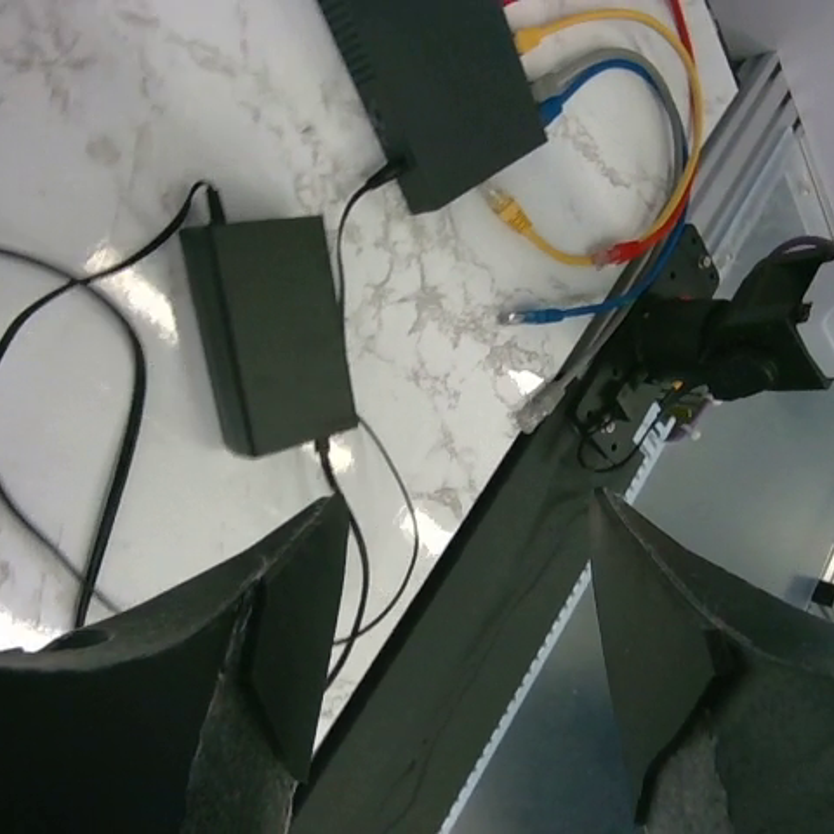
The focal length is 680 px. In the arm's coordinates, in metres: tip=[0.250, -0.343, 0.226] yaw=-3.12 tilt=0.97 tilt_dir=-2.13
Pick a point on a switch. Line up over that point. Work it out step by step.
Switch: at (436, 79)
Spot straight below the gripper: (178, 418)
Offset right in the picture ≈ 0.131 m
Offset up in the picture ≈ 0.174 m
Picture right, in the arm's axes = (cos(yaw), sin(yaw)) = (cos(-3.12), sin(-3.12)) = (-1.000, -0.022)
Picture up, in the arm's axes = (-sin(yaw), cos(yaw)) = (0.022, -1.000)
Move = offset right × picture right + offset up × picture up = 0.131 × (-1.000, -0.022) + 0.174 × (0.022, -1.000) = (-0.127, -0.177) m
New position = tip + move = (0.250, -0.343) + (-0.127, -0.177) = (0.123, -0.520) m
Distance to move = √((-0.127)² + (-0.177)²) = 0.218 m
Lined up before moving (within 0.02 m)? 0.218 ≥ 0.02, so no
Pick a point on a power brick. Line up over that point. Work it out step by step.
Power brick: at (263, 332)
Spot straight below the gripper: (178, 418)
Offset right in the picture ≈ 0.028 m
Offset up in the picture ≈ 0.039 m
Picture right, in the arm's axes = (cos(yaw), sin(yaw)) = (cos(-3.12), sin(-3.12)) = (-1.000, -0.022)
Picture up, in the arm's axes = (-sin(yaw), cos(yaw)) = (0.022, -1.000)
Move = offset right × picture right + offset up × picture up = 0.028 × (-1.000, -0.022) + 0.039 × (0.022, -1.000) = (-0.027, -0.040) m
New position = tip + move = (0.250, -0.343) + (-0.027, -0.040) = (0.223, -0.383) m
Distance to move = √((-0.027)² + (-0.040)²) = 0.048 m
Lined up before moving (within 0.02 m)? 0.048 ≥ 0.02, so no
